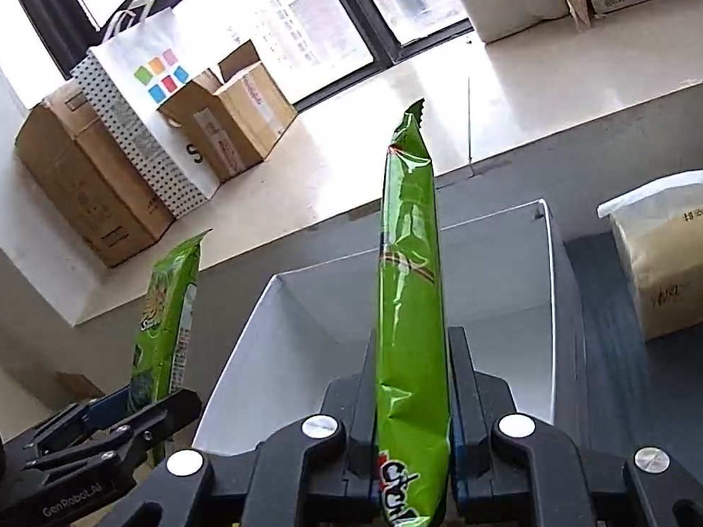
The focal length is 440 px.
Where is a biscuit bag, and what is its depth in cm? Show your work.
Position in the image: (410, 307)
Opposite edges: (376, 324), (443, 324)
Span in the image = 443 - 376 = 67 px
Actual span ~ 1.5 cm
Depth = focal length * actual span / span in the image = 440 * 1.5 / 67 = 9.9 cm
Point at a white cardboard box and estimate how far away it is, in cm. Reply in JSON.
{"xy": [510, 281], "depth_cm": 37.8}
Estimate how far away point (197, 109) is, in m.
0.744
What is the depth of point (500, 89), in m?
0.512
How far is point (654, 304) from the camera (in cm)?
28.4
